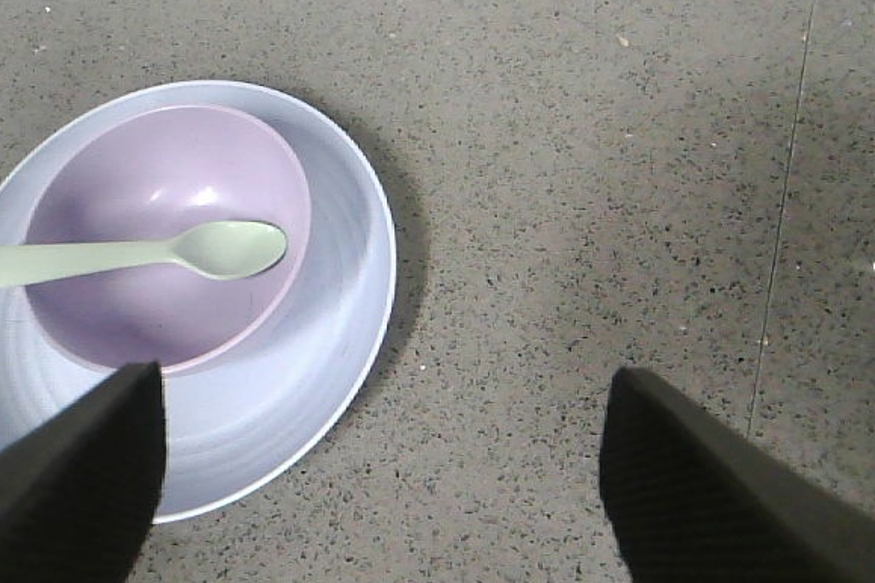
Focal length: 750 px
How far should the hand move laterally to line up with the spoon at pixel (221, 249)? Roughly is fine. 8 centimetres left
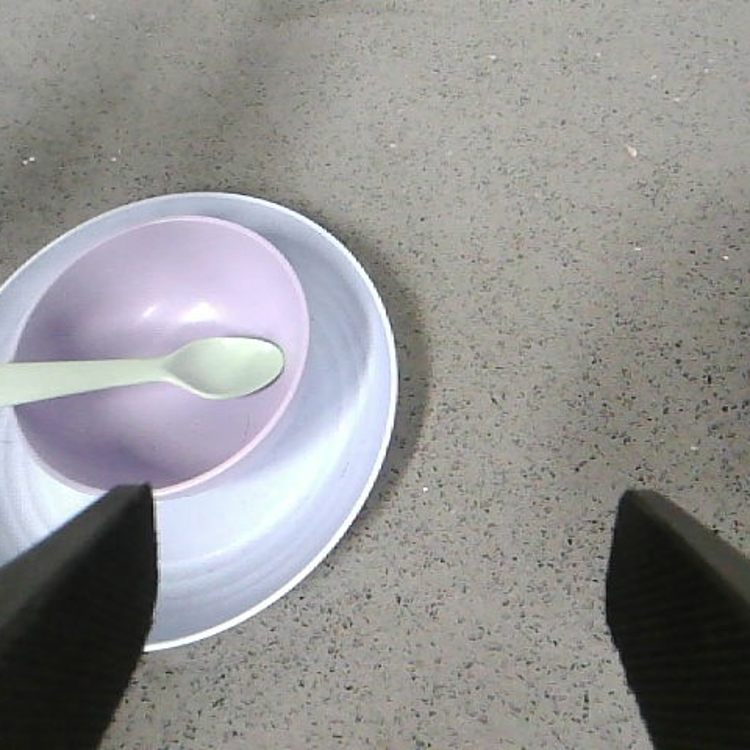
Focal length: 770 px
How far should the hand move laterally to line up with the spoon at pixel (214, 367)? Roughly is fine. 8 centimetres left
